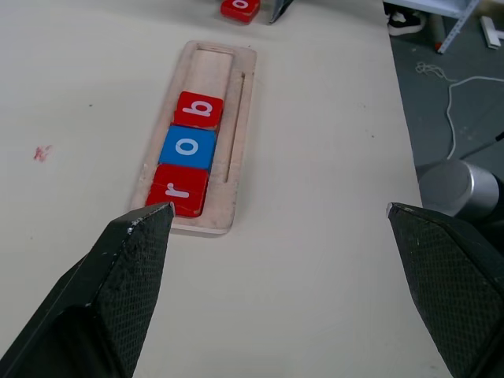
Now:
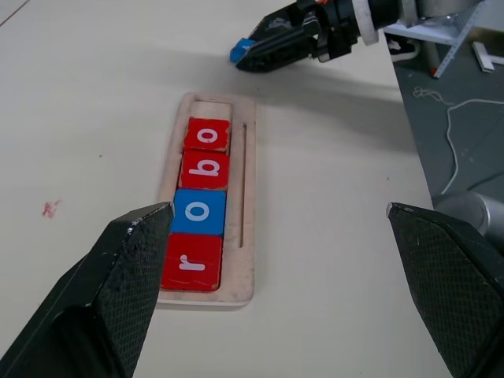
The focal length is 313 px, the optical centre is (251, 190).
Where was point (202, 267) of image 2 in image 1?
[187, 195]
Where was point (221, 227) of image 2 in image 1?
[208, 163]
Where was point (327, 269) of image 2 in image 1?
[305, 205]
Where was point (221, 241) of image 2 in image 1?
[207, 175]
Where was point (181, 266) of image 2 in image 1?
[167, 192]
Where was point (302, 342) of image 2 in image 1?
[278, 266]
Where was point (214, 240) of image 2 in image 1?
[200, 173]
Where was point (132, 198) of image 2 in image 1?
[123, 133]
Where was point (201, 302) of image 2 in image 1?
[185, 227]
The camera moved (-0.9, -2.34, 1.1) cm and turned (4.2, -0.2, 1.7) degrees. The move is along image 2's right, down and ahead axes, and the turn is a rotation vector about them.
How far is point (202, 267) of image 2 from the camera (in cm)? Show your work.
Match in image 1: (187, 195)
Lens distortion: small
Without the rotation = (187, 195) rotated by (-4.2, 0.2, -1.7) degrees = (188, 220)
Parallax in y = 220 - 267 = -47 px
Pixels from centre = 220 - 190 = 30 px
Depth = (focal length * move down - pixels from centre * move ahead) / parallax = (313 * (-2.34) - 30 * 1.1) / (-47) = (-732.42 - 33) / (-47) = -765.42 / (-47) = 16.3 cm
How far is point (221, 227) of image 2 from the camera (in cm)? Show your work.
Match in image 1: (208, 163)
Lens distortion: small
Without the rotation = (208, 163) rotated by (-4.2, 0.2, -1.7) degrees = (209, 187)
Parallax in y = 187 - 227 = -40 px
Pixels from centre = 187 - 190 = -3 px
Depth = (focal length * move down - pixels from centre * move ahead) / parallax = (313 * (-2.34) - (-3) * 1.1) / (-40) = (-732.42 - (-3.3)) / (-40) = -729.12 / (-40) = 18.2 cm
